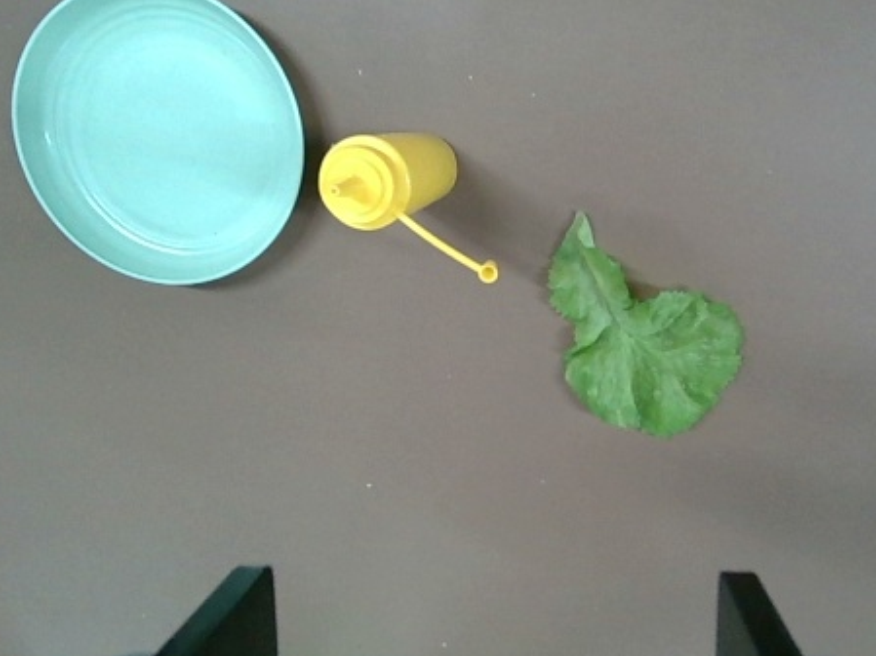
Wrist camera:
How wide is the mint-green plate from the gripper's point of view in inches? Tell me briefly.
The mint-green plate has a width of 7.9 inches.
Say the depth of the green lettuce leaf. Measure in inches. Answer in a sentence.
The green lettuce leaf lies at roughly 21.0 inches from the camera.
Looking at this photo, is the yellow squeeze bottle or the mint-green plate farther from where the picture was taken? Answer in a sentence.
Of the yellow squeeze bottle and the mint-green plate, the one farther from the camera is the mint-green plate.
